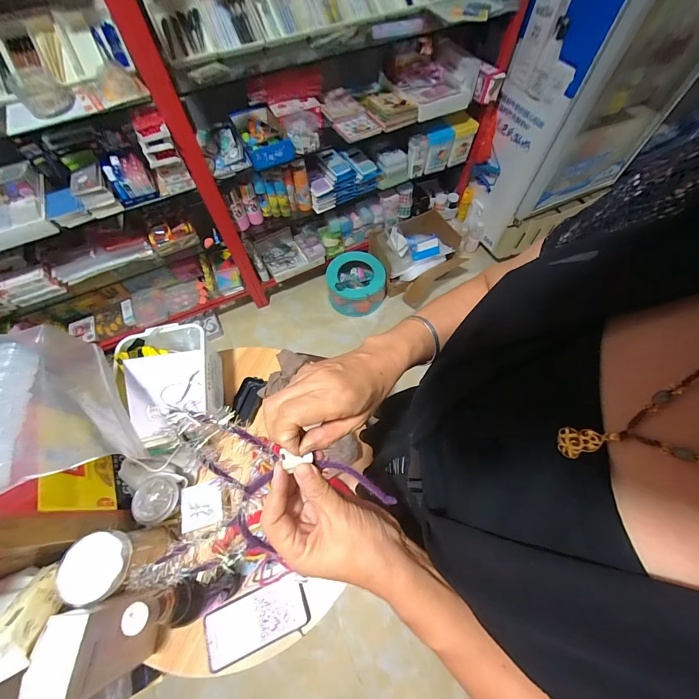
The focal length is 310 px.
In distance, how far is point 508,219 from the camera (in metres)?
1.55

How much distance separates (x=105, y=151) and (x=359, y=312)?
109.3cm

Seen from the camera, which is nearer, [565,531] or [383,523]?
[565,531]

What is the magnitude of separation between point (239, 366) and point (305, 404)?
22.06 inches

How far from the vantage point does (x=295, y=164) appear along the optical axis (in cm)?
111.6

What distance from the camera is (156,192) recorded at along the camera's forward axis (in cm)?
96.1

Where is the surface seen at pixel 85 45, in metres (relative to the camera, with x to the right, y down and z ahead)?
(-0.678, -0.782, 0.784)

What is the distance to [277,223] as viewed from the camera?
54.27 inches

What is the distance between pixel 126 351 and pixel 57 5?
3.217 feet

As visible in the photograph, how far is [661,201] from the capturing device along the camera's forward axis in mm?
187

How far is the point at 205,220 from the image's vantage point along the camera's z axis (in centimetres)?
125.2

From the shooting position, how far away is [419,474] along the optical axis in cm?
34.7

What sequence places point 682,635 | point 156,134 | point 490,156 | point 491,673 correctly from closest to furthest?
point 682,635 < point 491,673 < point 156,134 < point 490,156

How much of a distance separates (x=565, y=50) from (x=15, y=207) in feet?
5.89

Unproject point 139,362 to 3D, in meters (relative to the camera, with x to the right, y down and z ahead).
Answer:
(-0.405, 0.024, 0.592)

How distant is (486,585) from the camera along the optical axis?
0.20 metres

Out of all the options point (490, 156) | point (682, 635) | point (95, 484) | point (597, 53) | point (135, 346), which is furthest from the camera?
point (490, 156)

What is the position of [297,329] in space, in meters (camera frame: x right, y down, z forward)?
(-0.269, -0.105, 1.581)

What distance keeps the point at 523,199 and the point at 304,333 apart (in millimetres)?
1230

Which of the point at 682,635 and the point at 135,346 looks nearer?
the point at 682,635

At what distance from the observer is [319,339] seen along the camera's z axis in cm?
155.5

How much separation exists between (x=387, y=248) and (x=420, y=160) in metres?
0.40
